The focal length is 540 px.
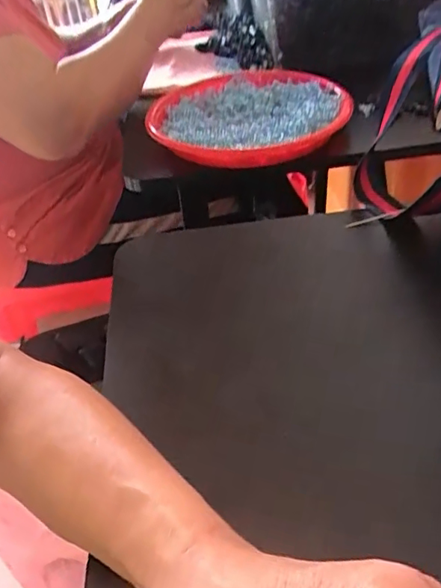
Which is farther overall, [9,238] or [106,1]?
[106,1]

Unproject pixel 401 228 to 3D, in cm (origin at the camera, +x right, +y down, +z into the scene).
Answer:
(16.1, -5.9, 48.4)

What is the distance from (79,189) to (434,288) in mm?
617

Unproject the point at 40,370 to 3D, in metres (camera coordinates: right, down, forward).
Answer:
(-0.112, 0.048, 0.337)

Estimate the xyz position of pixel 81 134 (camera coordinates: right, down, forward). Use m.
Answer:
(-0.172, -0.197, 0.670)

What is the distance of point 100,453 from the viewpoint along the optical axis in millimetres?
259

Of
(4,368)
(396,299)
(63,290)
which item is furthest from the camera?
(63,290)

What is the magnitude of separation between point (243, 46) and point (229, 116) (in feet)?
0.797

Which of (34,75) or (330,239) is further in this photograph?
(34,75)

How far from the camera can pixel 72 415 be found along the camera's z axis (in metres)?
0.289

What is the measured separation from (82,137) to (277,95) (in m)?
0.257

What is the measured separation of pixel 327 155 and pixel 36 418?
44.0cm

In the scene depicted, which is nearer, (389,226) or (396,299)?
(396,299)

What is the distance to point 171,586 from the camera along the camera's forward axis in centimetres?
19.0

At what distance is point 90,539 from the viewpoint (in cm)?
24.9

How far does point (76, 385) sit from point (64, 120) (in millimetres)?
451

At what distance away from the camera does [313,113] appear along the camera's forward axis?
62.4 centimetres

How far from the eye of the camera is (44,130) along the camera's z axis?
67.8 cm

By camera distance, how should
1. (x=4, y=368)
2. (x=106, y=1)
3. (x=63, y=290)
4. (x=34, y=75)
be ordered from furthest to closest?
(x=106, y=1)
(x=63, y=290)
(x=34, y=75)
(x=4, y=368)

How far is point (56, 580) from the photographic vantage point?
0.889 m

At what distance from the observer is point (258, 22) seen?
0.917 metres

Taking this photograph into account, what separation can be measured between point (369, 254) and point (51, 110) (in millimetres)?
432

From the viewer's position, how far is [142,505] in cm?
22.2
